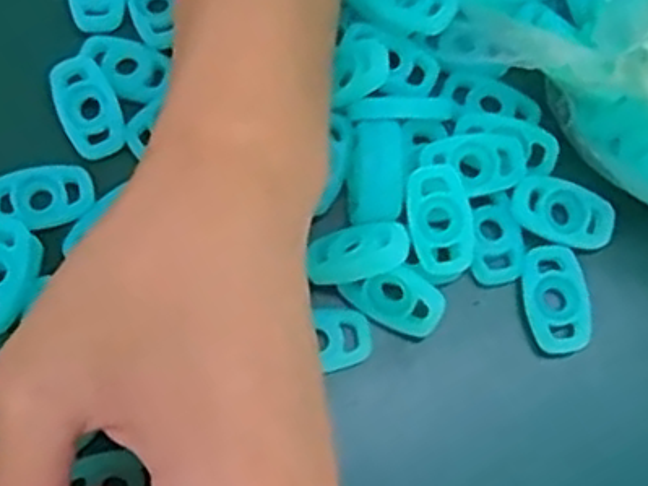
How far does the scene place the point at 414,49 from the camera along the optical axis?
0.294 meters

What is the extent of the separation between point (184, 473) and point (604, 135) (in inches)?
6.51

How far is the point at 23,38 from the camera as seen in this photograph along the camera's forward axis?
0.359 m

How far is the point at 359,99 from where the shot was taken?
0.283 metres

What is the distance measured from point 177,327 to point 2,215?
97mm

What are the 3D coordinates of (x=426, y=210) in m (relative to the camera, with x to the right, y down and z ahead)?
(0.030, -0.010, 0.277)

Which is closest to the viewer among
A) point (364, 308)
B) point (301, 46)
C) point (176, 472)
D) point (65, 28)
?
point (176, 472)

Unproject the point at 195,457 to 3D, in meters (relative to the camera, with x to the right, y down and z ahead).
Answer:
(-0.027, 0.045, 0.197)

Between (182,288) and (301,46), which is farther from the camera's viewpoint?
(301,46)

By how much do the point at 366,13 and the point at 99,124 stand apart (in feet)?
0.294

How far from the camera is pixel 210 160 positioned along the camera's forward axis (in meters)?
0.223

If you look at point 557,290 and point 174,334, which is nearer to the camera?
point 174,334

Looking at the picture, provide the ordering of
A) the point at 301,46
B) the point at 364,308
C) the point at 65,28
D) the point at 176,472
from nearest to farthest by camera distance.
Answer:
the point at 176,472 < the point at 301,46 < the point at 364,308 < the point at 65,28

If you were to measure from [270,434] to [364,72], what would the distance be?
12.1cm

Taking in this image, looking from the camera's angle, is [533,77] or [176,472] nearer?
[176,472]

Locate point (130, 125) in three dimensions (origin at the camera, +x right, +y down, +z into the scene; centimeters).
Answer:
(-6.0, -3.6, 29.0)

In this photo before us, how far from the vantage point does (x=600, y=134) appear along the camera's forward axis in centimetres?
28.6

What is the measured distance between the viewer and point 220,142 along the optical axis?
8.79 inches

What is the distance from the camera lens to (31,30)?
0.359 m

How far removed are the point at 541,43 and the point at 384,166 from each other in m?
0.057

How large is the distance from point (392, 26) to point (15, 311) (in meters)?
0.142

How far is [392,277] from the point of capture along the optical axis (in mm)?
273

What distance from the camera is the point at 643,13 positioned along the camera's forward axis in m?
0.230
